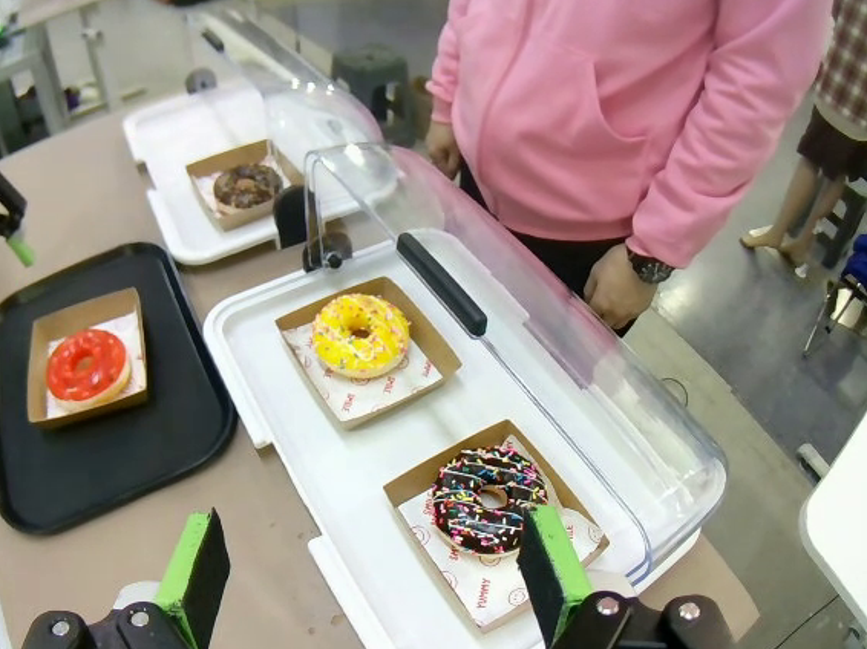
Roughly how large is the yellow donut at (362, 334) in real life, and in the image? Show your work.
Physical size ≈ 9.1 cm
Edges: (313, 335), (408, 335)
Size in pixels = 408 - 313 = 95 px
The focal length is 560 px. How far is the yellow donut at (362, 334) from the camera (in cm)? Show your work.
Distance from the camera = focal length * physical size / size in pixels = 560 * 9.1 / 95 = 53.6 cm
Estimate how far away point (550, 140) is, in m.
0.534
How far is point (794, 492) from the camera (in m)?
1.310
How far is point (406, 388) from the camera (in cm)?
52.7
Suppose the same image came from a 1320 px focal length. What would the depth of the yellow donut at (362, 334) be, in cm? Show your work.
Distance from the camera = focal length * physical size / size in pixels = 1320 * 9.1 / 95 = 126.4 cm
